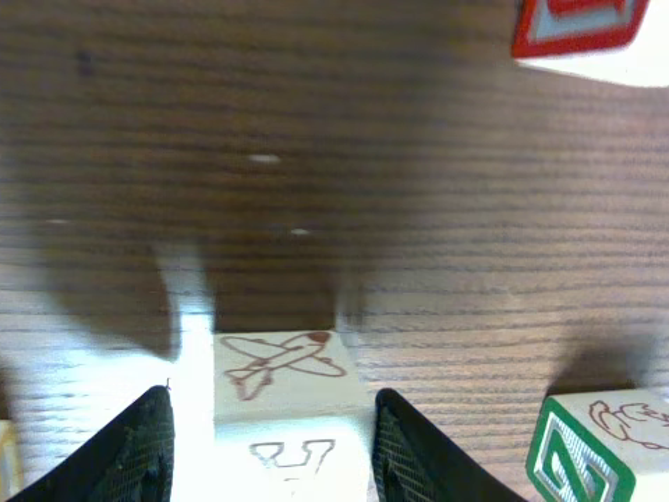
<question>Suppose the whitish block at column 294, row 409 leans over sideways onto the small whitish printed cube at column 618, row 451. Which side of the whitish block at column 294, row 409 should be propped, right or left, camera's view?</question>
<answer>right</answer>
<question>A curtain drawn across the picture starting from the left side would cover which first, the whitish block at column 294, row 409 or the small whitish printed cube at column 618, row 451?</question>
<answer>the whitish block</answer>
